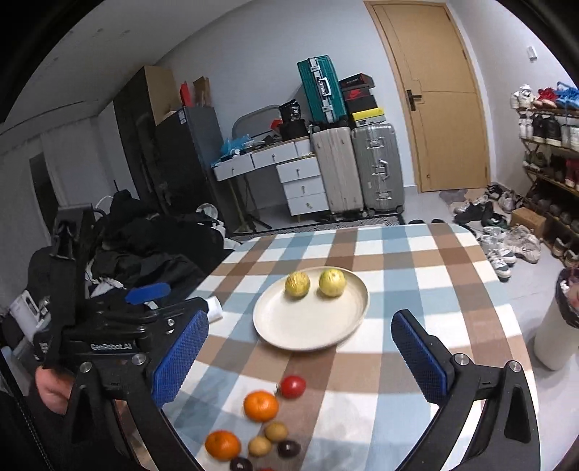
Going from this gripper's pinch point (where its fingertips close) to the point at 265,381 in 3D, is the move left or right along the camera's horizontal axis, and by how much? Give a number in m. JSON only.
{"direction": "left", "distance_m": 0.053}

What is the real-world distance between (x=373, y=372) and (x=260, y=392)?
0.15 m

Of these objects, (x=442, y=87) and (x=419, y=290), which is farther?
(x=442, y=87)

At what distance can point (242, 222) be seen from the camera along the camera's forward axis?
263.7cm

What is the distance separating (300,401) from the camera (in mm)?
246

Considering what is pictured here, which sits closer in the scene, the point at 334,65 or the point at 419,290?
the point at 419,290

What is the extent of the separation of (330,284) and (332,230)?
1.060 feet

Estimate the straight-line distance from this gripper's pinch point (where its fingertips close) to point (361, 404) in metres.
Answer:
0.20

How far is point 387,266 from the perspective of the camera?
46.0 centimetres

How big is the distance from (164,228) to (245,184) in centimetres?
193.1

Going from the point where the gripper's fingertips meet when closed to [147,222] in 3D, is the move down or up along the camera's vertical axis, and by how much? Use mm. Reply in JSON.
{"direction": "up", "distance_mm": 156}

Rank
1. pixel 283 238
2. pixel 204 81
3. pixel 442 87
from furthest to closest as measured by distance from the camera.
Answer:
1. pixel 204 81
2. pixel 442 87
3. pixel 283 238

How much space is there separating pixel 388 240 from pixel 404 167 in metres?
2.21

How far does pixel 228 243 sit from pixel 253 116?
6.099 feet

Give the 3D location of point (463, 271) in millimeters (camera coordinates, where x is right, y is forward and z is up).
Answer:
(334, 363, -42)

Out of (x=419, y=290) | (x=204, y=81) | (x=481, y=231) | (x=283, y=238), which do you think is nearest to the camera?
(x=419, y=290)

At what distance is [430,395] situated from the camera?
0.201 ft

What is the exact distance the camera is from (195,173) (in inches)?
84.16

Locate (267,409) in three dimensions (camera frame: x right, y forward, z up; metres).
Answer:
(-0.040, 0.219, -0.195)

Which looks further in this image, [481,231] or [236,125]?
[236,125]

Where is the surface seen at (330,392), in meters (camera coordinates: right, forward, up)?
(0.040, 0.249, -0.187)

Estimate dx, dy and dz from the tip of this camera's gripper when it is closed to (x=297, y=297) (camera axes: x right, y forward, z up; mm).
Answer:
(-6, 311, -58)

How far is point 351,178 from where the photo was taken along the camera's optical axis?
1.85 m

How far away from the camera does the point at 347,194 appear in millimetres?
1935

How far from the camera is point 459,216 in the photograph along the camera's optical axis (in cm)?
143.9

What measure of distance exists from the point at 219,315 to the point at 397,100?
2701 millimetres

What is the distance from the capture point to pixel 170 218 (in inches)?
35.10
